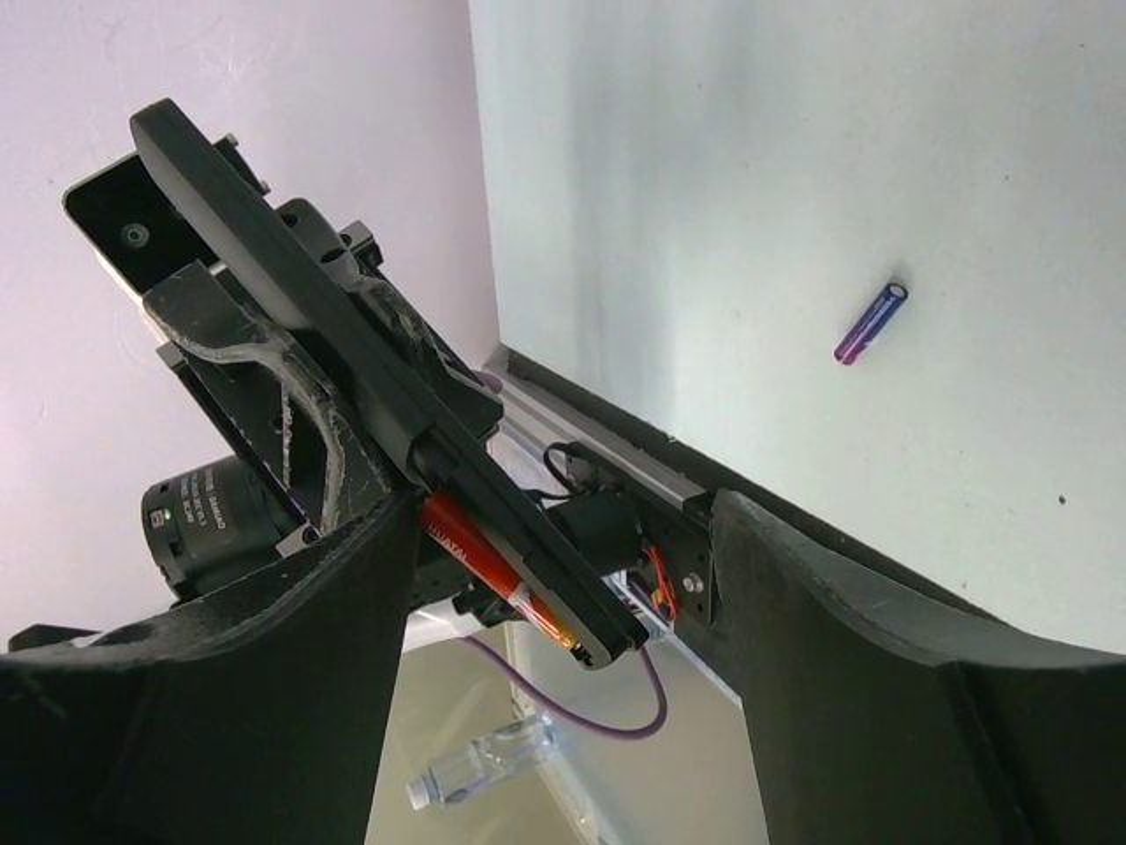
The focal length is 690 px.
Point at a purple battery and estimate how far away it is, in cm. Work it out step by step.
Pixel: (892, 294)
Endpoints: (840, 362), (901, 285)
Size in the image = sqrt((901 - 840)^2 + (362 - 285)^2) = 98 px
Real size: about 4.3 cm
Distance from the camera = focal length * real size / size in the image = 690 * 4.3 / 98 = 30.3 cm
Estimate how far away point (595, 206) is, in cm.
49.1
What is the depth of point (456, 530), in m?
0.14
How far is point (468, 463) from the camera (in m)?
0.13
